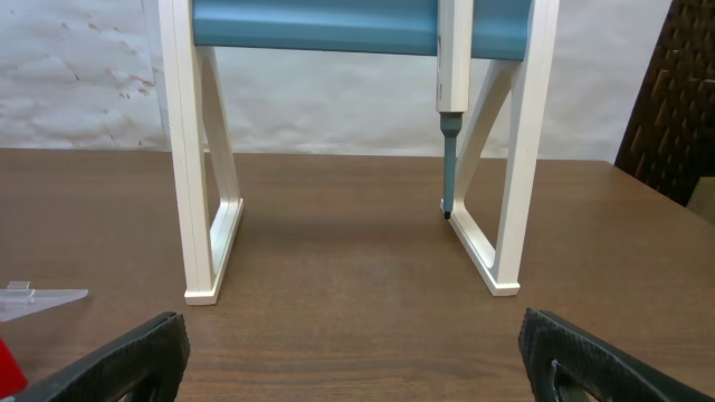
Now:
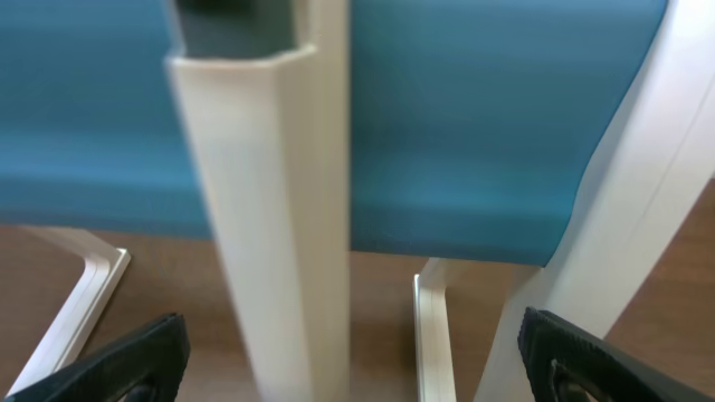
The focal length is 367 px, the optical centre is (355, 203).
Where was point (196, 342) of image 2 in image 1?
[309, 239]
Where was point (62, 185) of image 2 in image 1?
[362, 29]
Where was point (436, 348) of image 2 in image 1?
[472, 225]
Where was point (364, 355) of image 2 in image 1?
[426, 238]
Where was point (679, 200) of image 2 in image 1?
[568, 22]
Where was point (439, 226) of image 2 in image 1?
[496, 42]
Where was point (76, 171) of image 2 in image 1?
[369, 23]
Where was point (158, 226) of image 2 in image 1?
[394, 47]
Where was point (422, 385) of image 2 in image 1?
[471, 240]
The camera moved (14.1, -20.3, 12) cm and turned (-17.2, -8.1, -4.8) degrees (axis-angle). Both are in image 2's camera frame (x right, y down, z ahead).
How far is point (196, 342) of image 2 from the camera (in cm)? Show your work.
In image 1: (309, 239)
Lens distortion: small
Without the rotation = (309, 239) rotated by (17.2, 8.1, 4.8) degrees = (363, 126)
Shift in y = 126 - 342 = -216 px
Pixels from centre = 126 - 203 = -77 px
Depth = (focal length · move down - pixels from centre · move ahead) / shift = (367 · (-20.3) - (-77) · 12) / (-216) = (-7450.1 - (-924)) / (-216) = -6526.1 / (-216) = 30.2 cm
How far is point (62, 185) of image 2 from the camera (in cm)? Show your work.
In image 1: (362, 29)
Lens distortion: small
Without the rotation = (362, 29) rotated by (17.2, 8.1, 4.8) degrees = (446, -135)
Shift in x = 446 - 62 = 384 px
Pixels from centre = 446 - 355 = 91 px
Depth = (focal length · move right - pixels from centre · move ahead) / shift = (367 · 14.1 - 91 · 12) / 384 = (5174.7 - 1092) / 384 = 4082.7 / 384 = 10.6 cm
